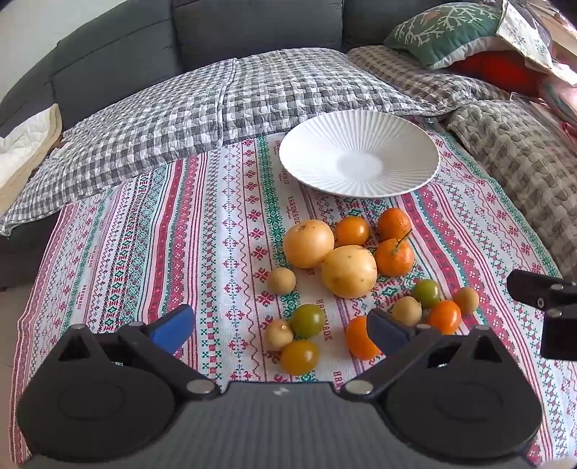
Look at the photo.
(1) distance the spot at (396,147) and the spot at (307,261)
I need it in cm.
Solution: Best guess: 22.9 centimeters.
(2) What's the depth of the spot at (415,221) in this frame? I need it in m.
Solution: It's 0.282 meters away.
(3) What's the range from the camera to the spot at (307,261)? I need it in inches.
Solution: The spot at (307,261) sits about 9.9 inches away.
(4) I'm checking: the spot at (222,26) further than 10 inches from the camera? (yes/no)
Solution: yes
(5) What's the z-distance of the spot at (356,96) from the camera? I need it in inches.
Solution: Looks like 16.0 inches.
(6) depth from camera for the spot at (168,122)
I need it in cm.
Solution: About 43.1 centimeters.
